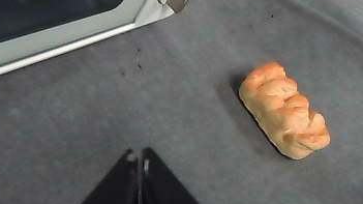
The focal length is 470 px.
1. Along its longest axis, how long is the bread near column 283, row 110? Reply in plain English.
At its longest, the bread near column 283, row 110 measures roughly 10.3 cm.
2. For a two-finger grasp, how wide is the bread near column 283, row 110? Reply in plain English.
The bread near column 283, row 110 has a width of 6.0 cm.
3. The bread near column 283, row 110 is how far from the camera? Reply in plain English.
The bread near column 283, row 110 is at a depth of 48.8 cm.
